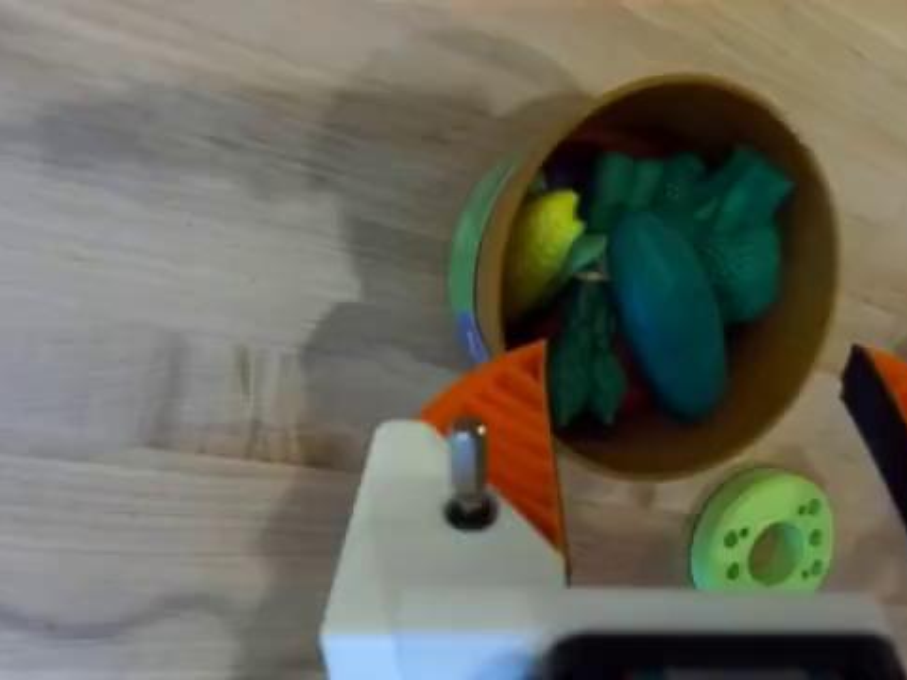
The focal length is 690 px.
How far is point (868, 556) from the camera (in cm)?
43.6
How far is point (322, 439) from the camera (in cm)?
29.0
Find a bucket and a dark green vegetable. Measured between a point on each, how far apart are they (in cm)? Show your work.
Bucket: at (798, 323), depth ≈ 26.5 cm
Dark green vegetable: at (666, 310), depth ≈ 22.7 cm
Gap in the image plane ≈ 5.8 cm
Depth gap = 26.5 - 22.7 = 3.8 cm
Distance = √(gap in the image plane² + depth gap²) = √(5.8² + 3.8²) = 6.9 cm
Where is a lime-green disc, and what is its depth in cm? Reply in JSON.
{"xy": [766, 533], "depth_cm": 39.4}
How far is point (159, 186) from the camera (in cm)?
25.1
